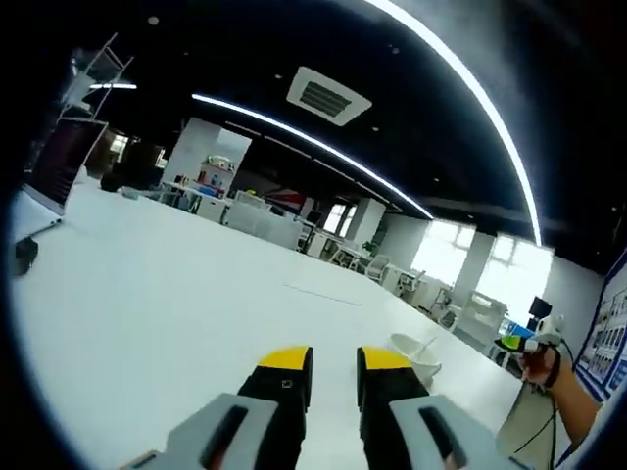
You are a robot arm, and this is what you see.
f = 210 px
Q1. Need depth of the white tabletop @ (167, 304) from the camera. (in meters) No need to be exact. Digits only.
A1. 0.23

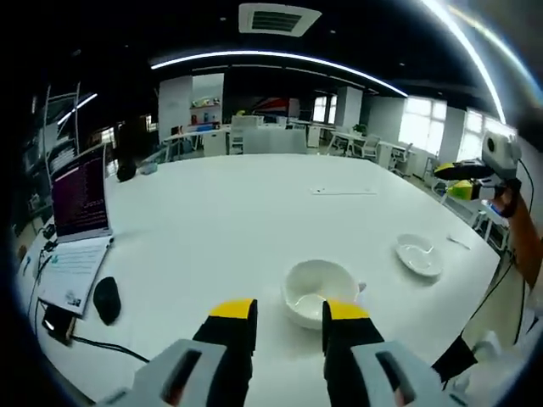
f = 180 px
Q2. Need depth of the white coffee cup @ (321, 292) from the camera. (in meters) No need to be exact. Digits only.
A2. 0.26

